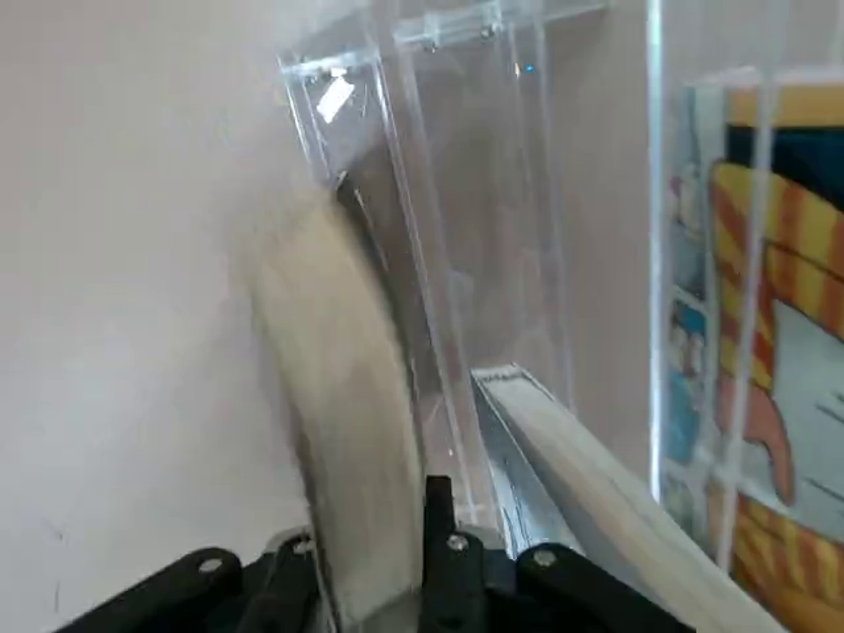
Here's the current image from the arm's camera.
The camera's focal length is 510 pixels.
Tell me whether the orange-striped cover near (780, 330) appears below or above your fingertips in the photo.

above

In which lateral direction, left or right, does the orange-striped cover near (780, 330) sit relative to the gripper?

right

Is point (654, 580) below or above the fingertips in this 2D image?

below

